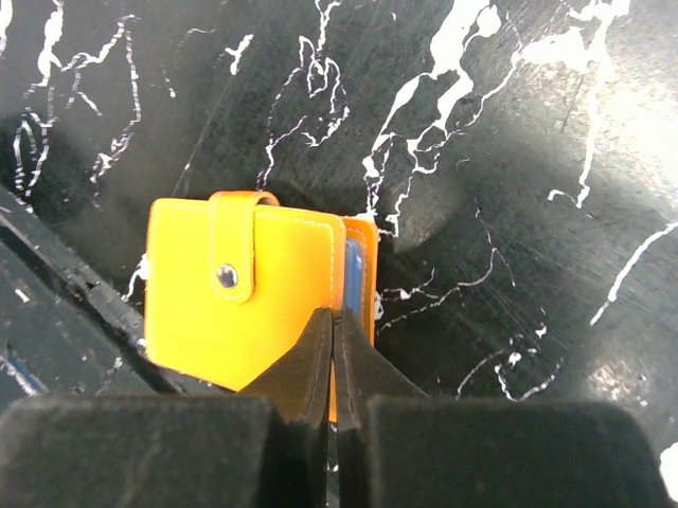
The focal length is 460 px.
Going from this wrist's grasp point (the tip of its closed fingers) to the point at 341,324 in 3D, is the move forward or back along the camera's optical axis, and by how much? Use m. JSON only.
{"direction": "back", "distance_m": 0.023}

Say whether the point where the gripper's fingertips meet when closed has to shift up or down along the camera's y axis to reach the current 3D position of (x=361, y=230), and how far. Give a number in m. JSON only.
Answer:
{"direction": "up", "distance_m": 0.029}

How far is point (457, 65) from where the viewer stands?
15.0 centimetres

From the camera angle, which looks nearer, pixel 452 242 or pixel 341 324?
pixel 341 324

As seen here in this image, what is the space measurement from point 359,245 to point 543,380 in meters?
0.080

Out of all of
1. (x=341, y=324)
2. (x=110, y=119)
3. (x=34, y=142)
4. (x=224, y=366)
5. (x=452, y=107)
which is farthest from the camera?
(x=34, y=142)

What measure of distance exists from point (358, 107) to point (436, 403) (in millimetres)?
146

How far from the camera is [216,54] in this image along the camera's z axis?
18.2 cm

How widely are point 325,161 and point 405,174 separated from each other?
31 mm

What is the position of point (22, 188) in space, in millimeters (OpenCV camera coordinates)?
(-166, -34, 240)

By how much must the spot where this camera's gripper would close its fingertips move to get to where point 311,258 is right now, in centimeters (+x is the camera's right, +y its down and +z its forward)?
(-0.7, -1.9, 0.1)

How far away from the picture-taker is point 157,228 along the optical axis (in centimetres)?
18.5

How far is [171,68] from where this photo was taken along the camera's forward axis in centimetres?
19.1

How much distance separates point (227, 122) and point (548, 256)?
13.1 cm

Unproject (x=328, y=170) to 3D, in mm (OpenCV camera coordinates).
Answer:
(-4, -31, 174)

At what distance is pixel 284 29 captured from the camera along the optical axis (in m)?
0.169

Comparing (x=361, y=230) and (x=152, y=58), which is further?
(x=152, y=58)

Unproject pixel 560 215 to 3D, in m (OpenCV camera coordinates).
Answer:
(0.071, -0.012, 0.147)

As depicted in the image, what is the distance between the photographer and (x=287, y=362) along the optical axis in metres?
0.097

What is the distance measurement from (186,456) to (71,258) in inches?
10.04

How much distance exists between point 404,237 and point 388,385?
90mm

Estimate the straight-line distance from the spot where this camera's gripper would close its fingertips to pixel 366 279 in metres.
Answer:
0.021

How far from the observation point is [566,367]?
6.11 inches

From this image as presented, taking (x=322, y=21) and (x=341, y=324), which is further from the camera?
(x=322, y=21)

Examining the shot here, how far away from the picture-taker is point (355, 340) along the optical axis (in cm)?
11.1

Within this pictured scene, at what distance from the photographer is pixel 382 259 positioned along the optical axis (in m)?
0.172

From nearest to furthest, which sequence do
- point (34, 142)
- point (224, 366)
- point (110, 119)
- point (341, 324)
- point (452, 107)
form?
point (341, 324) → point (452, 107) → point (224, 366) → point (110, 119) → point (34, 142)
